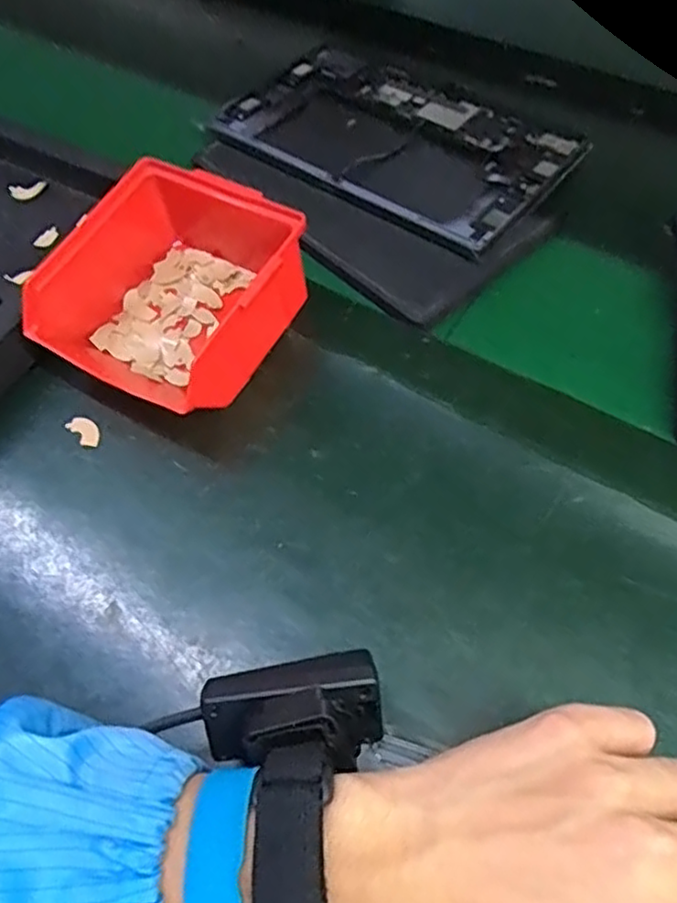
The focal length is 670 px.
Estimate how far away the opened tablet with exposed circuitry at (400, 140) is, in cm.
50.6
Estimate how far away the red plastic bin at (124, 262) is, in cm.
40.4
